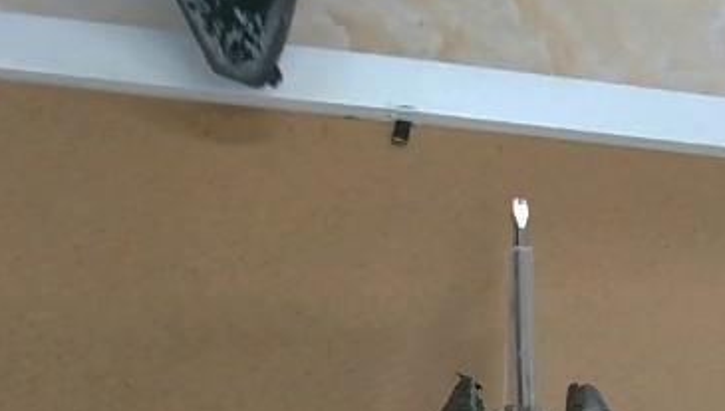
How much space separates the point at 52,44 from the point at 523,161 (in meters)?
0.120

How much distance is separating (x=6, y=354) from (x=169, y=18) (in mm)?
116

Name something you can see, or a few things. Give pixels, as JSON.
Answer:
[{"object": "thin screwdriver", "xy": [523, 296]}]

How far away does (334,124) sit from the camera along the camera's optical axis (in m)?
0.228

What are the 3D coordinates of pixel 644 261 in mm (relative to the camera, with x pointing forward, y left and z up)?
(209, -71, -14)

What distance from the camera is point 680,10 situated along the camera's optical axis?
281 mm

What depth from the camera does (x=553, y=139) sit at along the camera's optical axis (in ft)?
0.746

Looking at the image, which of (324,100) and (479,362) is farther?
(324,100)

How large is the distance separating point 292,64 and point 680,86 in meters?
0.121

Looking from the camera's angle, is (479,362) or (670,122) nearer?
(479,362)

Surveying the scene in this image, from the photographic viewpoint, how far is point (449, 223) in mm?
214

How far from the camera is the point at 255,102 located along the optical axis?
22.9 centimetres

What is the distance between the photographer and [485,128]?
22.8 cm

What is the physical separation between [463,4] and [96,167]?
0.124m

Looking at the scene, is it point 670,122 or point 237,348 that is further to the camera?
point 670,122

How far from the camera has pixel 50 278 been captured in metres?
0.206

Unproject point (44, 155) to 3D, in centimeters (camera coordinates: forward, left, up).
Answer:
(22.1, 7.3, 1.1)

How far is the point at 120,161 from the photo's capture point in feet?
0.724
